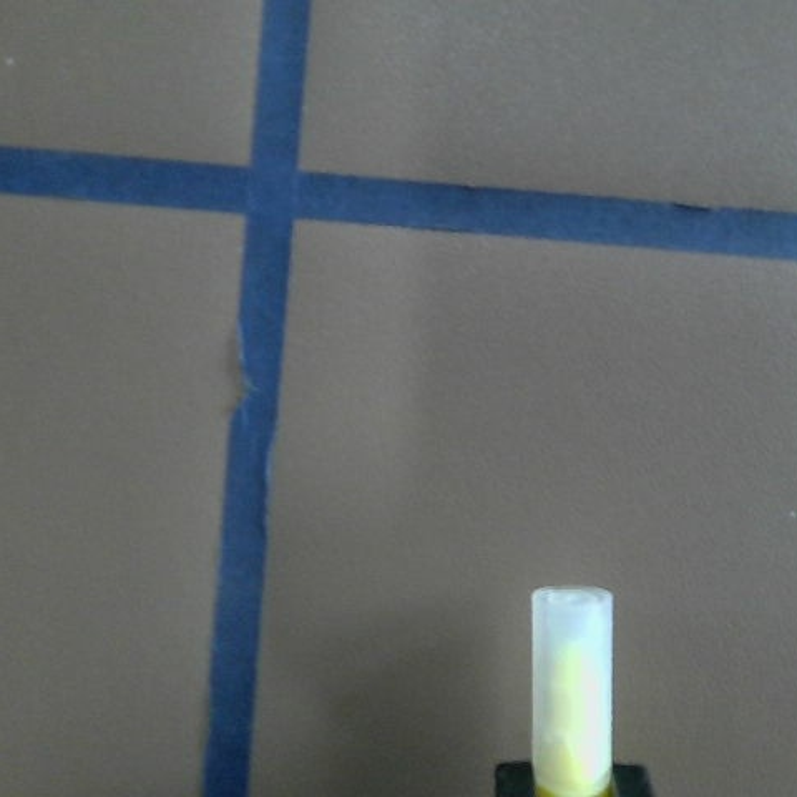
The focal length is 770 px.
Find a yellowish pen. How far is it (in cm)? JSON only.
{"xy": [570, 689], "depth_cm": 13.7}
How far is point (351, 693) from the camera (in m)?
0.165
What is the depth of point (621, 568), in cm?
16.6
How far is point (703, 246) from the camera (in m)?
0.167
